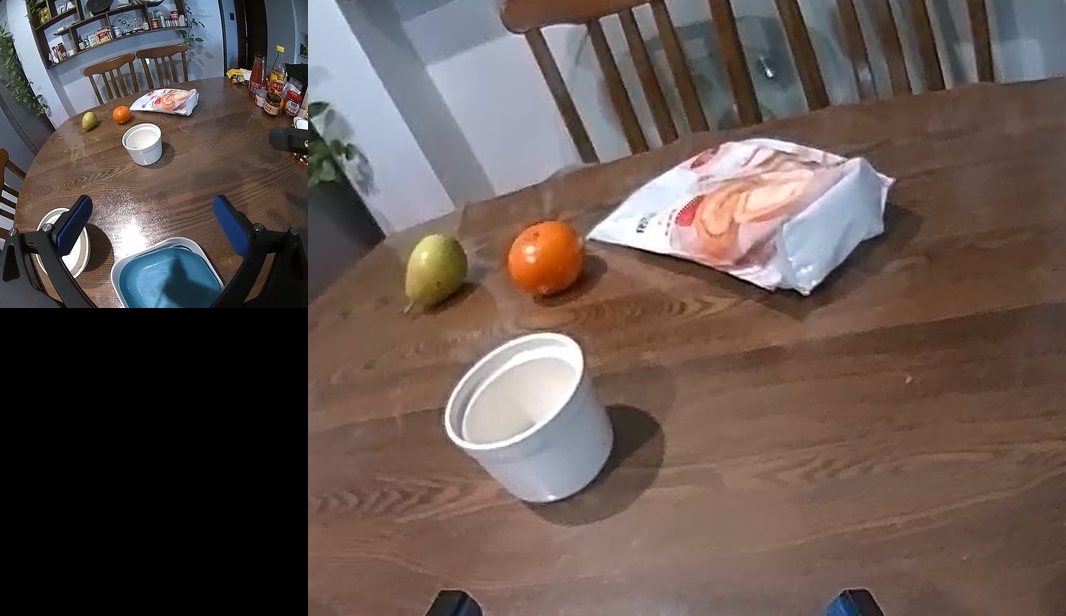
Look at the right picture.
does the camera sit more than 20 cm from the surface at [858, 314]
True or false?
true

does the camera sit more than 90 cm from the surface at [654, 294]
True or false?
false

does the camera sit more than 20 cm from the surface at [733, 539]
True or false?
true

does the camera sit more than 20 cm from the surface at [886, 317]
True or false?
true

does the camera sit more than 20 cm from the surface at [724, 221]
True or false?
true

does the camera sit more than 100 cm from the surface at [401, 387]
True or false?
false

